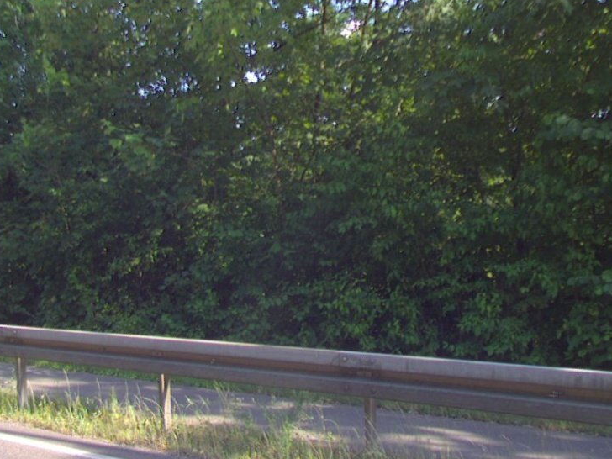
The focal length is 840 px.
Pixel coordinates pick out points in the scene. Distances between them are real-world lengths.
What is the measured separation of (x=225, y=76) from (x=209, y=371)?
19.7ft

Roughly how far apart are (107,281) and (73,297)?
7.28 feet

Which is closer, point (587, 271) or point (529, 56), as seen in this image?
point (587, 271)

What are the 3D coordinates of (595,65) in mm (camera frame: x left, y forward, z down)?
(-2646, 8348, -1484)

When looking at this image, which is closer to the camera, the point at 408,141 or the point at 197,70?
the point at 408,141

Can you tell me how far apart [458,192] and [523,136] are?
3.50 feet

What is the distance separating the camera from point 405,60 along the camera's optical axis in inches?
490

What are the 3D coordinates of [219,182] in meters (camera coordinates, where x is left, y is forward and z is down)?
(1.32, 12.61, -0.70)

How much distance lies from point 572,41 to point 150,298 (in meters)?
6.62

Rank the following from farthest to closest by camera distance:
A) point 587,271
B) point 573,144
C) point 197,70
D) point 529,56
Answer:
point 197,70 → point 573,144 → point 529,56 → point 587,271

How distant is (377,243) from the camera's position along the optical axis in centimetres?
1024

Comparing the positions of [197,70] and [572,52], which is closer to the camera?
[572,52]

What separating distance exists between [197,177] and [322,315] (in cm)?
409

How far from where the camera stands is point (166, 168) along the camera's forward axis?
37.7ft

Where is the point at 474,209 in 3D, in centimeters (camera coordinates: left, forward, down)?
(-173, 916, -19)

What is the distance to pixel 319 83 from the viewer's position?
39.3ft

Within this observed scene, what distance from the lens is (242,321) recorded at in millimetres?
10989

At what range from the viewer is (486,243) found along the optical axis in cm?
911

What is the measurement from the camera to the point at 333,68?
42.5 ft

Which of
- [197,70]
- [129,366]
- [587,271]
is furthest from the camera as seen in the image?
[197,70]

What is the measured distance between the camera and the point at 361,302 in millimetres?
9557

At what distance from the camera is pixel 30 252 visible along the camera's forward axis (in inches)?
519

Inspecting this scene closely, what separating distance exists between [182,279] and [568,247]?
5.80 meters
